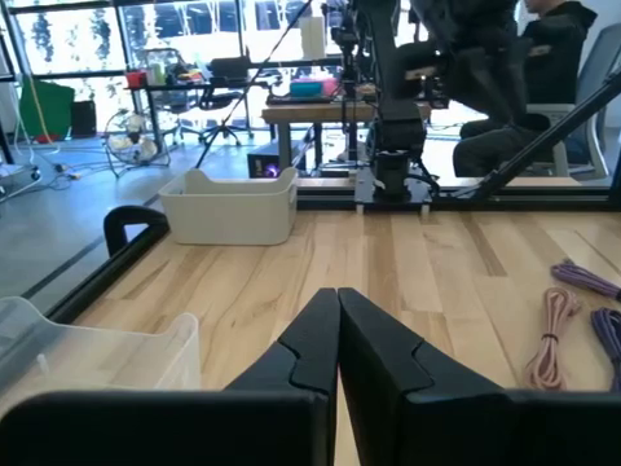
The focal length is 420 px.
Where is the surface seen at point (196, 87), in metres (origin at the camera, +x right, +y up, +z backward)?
(-0.950, 1.205, -3.454)

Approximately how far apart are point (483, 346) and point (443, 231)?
0.27 m

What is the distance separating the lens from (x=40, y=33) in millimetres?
3816

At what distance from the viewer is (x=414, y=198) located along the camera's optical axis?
27.84 inches

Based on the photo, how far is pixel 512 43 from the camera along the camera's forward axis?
440 mm

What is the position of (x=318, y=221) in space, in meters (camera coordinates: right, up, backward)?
(0.013, 0.018, -0.695)

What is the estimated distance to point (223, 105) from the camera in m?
3.64

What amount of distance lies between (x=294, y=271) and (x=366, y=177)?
27.9cm

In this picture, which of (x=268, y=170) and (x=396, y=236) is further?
(x=268, y=170)

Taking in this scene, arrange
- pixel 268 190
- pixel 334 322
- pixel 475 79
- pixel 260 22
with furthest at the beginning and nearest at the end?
pixel 260 22 > pixel 268 190 > pixel 475 79 > pixel 334 322

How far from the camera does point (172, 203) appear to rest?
59.7 cm

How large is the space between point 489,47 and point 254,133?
356.0 centimetres

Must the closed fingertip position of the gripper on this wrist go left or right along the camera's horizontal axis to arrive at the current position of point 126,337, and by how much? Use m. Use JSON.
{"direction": "left", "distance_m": 0.166}

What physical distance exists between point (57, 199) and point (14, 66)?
1.45m

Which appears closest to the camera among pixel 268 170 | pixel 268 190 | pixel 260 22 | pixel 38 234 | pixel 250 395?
pixel 250 395

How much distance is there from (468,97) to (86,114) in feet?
13.95

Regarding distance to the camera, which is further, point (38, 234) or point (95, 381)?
point (38, 234)

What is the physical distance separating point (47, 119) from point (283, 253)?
13.107 ft

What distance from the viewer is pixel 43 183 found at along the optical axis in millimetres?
3739

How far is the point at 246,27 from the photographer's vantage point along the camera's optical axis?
3605 millimetres

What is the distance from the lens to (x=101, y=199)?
3310 mm

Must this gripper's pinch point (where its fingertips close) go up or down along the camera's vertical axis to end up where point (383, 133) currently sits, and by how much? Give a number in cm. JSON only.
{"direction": "up", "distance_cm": 17.8}

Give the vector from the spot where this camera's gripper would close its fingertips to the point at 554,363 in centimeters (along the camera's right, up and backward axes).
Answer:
(20.8, -9.5, -26.3)

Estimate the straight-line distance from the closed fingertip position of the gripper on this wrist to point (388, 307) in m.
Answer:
0.37

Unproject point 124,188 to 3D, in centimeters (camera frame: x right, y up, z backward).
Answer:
(-157.5, 37.8, -351.0)

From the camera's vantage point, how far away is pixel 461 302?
46.8 cm
